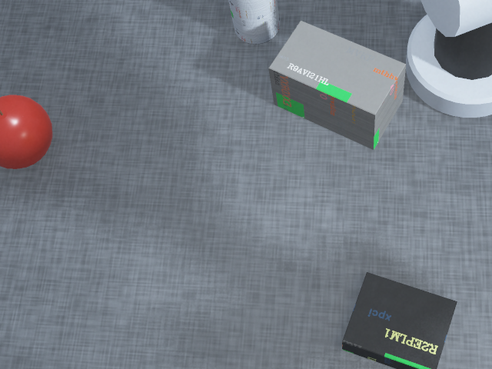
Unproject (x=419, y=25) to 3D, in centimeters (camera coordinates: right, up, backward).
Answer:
(18.8, 17.2, -91.5)

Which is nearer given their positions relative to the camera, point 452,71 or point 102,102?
point 452,71

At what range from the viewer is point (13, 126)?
87.3cm

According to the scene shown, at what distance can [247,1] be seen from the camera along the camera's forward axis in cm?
89.6

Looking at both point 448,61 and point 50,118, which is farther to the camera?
point 50,118

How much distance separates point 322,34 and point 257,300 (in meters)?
0.282

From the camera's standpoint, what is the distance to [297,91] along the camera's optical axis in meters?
0.875

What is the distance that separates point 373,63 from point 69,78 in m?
0.357

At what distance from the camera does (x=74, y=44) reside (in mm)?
1000

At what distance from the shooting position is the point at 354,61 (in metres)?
0.858

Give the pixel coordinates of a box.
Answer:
(398, 324)

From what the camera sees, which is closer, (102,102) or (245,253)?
(245,253)

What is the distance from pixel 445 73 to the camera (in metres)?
0.884

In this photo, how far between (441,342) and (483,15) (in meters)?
0.296

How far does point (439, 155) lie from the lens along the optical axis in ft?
2.894

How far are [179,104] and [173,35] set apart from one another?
95 mm

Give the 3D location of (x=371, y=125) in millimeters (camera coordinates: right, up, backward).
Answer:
(127, 59, -851)

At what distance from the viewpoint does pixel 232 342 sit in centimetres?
81.9
